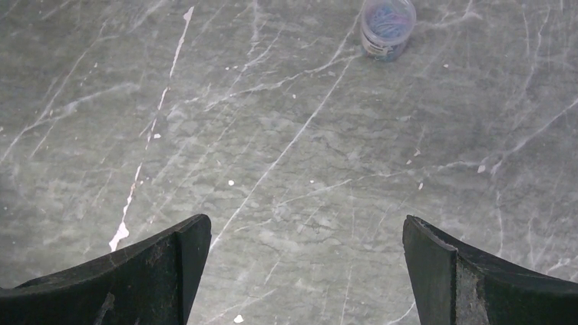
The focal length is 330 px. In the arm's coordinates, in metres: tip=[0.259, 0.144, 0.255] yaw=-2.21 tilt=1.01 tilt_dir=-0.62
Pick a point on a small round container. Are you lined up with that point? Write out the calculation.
Small round container: at (388, 19)
Spot straight below the gripper: (322, 227)
Gap right in the picture: about 0.076 m
Gap up in the picture: about 0.230 m
Picture right, in the arm's axes = (cos(yaw), sin(yaw)) = (cos(-2.21), sin(-2.21)) = (-0.597, -0.803)
Picture up, in the arm's axes = (-sin(yaw), cos(yaw)) = (0.803, -0.597)
Move = gap right * picture right + gap up * picture up = 0.076 * (-0.597, -0.803) + 0.230 * (0.803, -0.597) = (0.139, -0.198) m
Goal = tip + move = (0.259, 0.144) + (0.139, -0.198) = (0.398, -0.054) m
Length of the move = sqrt(0.139^2 + (-0.198)^2) = 0.242 m
Lined up (within 0.02 m)? 0.242 >= 0.02, so no
